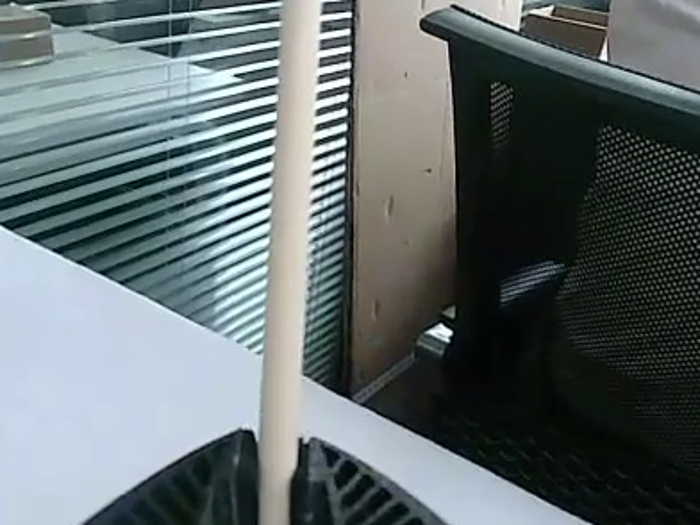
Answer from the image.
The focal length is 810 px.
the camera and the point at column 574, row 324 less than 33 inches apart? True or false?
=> True
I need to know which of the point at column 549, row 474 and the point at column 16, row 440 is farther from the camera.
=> The point at column 549, row 474
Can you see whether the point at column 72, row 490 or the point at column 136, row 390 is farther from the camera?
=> The point at column 136, row 390
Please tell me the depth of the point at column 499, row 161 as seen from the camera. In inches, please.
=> 22.4 inches
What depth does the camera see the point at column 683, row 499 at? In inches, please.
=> 21.4 inches
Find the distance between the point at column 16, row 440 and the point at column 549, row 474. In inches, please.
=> 13.8 inches
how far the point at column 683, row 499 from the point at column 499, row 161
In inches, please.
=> 9.9 inches
